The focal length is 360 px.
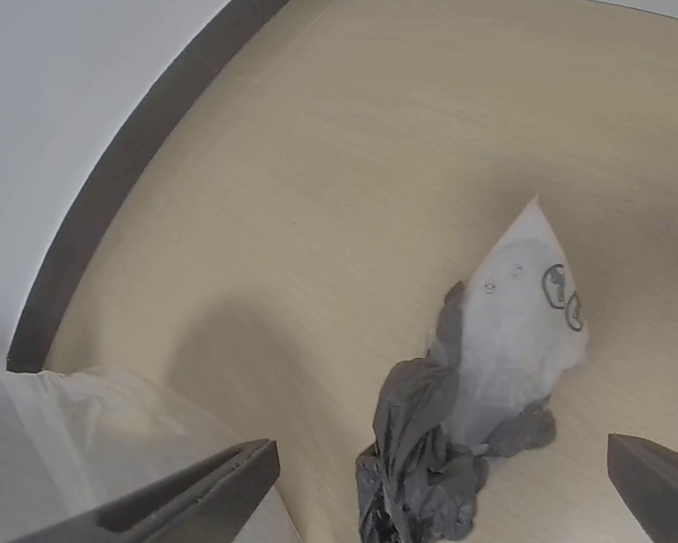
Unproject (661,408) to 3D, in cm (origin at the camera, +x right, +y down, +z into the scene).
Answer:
(19.2, 8.8, 15.3)

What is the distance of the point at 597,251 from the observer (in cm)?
21.1

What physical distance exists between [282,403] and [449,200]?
0.24 metres

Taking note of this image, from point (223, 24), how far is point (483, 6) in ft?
1.87

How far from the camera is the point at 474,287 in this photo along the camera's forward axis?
0.622 ft

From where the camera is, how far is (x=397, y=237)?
31.5 centimetres

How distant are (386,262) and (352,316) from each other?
55 millimetres

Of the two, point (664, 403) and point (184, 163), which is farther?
point (184, 163)

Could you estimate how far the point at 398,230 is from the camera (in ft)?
1.04

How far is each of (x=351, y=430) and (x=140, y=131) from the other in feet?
2.43

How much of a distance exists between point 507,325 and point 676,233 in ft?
0.53

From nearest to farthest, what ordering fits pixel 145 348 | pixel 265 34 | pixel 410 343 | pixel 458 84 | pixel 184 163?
1. pixel 410 343
2. pixel 458 84
3. pixel 145 348
4. pixel 184 163
5. pixel 265 34

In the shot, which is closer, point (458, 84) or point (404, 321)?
point (404, 321)

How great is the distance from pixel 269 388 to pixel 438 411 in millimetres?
232

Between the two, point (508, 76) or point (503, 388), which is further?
point (508, 76)

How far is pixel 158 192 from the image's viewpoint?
65.8cm

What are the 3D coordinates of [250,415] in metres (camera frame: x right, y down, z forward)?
(-0.090, 0.137, 0.340)

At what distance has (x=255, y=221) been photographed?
1.450 feet

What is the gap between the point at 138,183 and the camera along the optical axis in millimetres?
745

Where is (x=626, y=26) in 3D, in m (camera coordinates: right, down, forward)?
(0.291, -0.272, 0.254)

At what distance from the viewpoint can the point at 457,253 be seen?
0.28 meters

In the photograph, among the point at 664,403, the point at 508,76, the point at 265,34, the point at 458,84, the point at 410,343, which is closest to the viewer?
the point at 664,403

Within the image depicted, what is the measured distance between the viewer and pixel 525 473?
19.0cm
